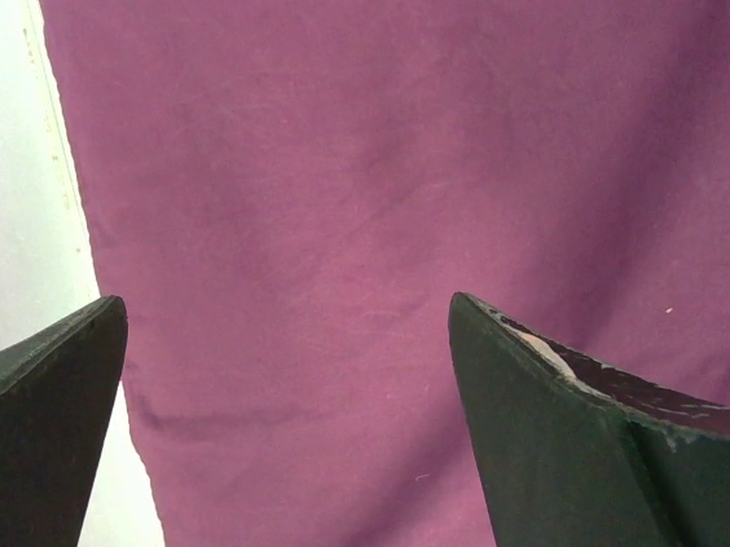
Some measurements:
Q: How far do the arm's fingertips sit from the purple cloth located at (399, 117) in inches?
A: 6.6 in
